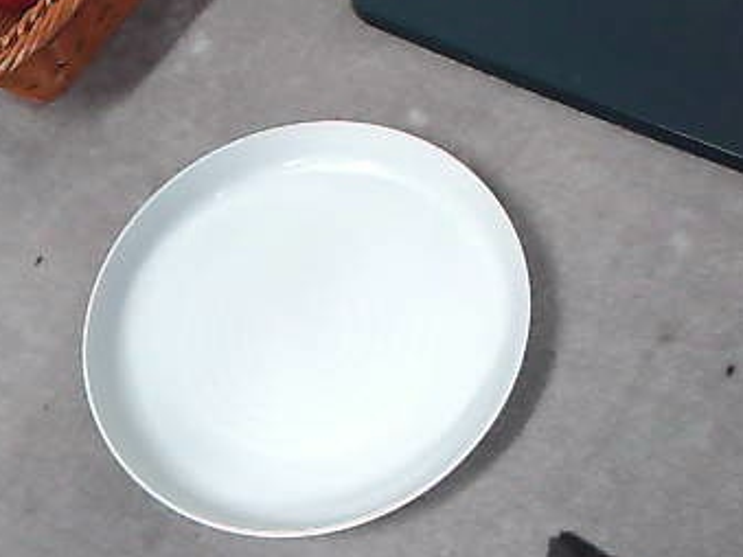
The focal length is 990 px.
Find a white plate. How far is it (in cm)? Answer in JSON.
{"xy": [307, 327], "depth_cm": 41.3}
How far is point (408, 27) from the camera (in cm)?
45.7
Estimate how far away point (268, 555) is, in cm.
38.0
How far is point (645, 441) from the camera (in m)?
0.357
